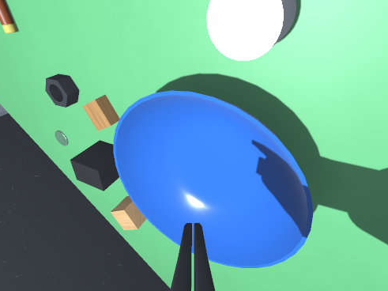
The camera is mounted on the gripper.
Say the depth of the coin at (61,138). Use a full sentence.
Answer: The z-distance from the camera to the coin at (61,138) is 35.5 centimeters.
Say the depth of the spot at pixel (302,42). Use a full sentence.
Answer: The z-distance from the camera to the spot at pixel (302,42) is 16.0 centimeters.
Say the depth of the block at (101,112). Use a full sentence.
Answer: The z-distance from the camera to the block at (101,112) is 26.5 centimeters.
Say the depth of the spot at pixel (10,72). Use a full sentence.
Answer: The z-distance from the camera to the spot at pixel (10,72) is 33.4 centimeters.
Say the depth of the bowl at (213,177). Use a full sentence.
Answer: The z-distance from the camera to the bowl at (213,177) is 25.2 centimeters.
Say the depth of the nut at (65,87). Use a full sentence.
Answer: The z-distance from the camera to the nut at (65,87) is 27.5 centimeters.
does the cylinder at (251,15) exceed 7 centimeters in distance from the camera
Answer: yes
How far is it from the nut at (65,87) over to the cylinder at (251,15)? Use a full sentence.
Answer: distance from the nut at (65,87) to the cylinder at (251,15) is roughly 22.4 centimeters
